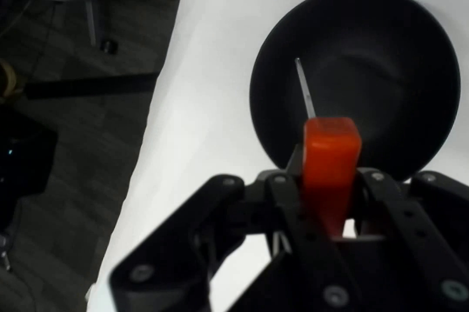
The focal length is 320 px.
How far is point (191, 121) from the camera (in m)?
0.41
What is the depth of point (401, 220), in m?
0.09
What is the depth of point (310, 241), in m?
0.08
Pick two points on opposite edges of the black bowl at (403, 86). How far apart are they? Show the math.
Physical span ≈ 17.9 cm
Edge pixels: (252, 73), (459, 95)
Span in the image = √((459 − 252)² + (95 − 73)²) = 208 px
